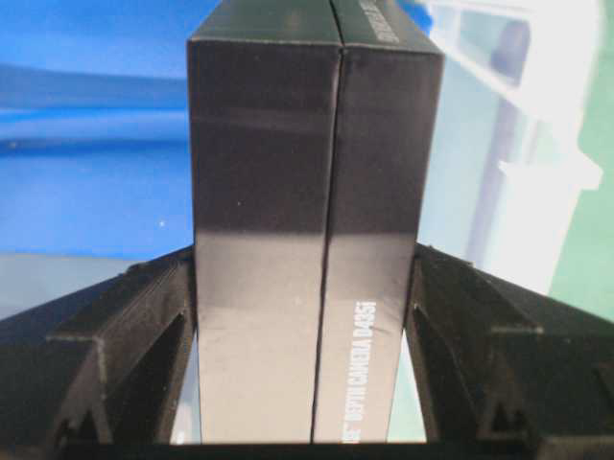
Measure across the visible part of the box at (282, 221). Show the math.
Real size ≈ 5.0 cm
Opposite edges: (194, 221), (418, 221)
Apparent size = 418 − 194 = 224 px
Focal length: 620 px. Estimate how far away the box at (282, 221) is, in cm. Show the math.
Depth = focal length × real size ÷ apparent size = 620 × 5.0 ÷ 224 = 13.8 cm
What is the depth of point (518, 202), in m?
0.192
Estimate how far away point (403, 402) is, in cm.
41.7
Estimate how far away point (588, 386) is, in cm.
8.0
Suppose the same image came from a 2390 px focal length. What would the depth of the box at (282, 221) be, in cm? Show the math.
Depth = focal length × real size ÷ apparent size = 2390 × 5.0 ÷ 224 = 53.3 cm
